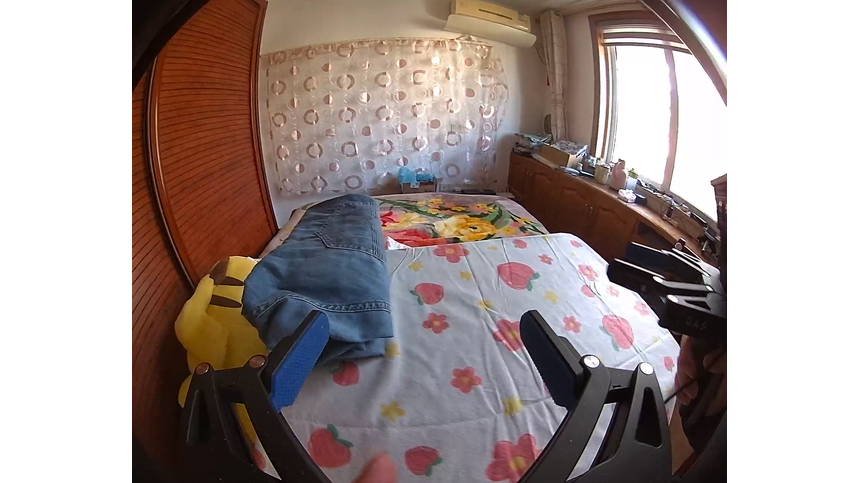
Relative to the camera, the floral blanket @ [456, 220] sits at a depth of 1.16 m.
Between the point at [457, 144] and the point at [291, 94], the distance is 1.55 m.
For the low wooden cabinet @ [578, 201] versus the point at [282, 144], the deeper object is the point at [282, 144].
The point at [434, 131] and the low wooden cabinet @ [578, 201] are 1.30 m apart.
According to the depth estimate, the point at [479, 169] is 2.03 m from the camera.
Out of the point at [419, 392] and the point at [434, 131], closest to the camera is the point at [419, 392].
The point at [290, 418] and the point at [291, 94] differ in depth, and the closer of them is the point at [290, 418].
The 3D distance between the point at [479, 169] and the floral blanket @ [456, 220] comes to 1.11 m.
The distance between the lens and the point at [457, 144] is 1.89 m.
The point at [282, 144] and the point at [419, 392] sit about 2.12 m from each other.
